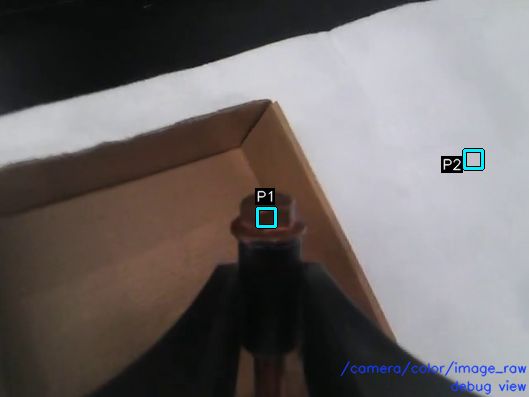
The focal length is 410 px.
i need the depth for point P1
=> 9.7 cm
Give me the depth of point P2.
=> 30.3 cm
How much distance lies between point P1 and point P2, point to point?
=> 25.8 cm
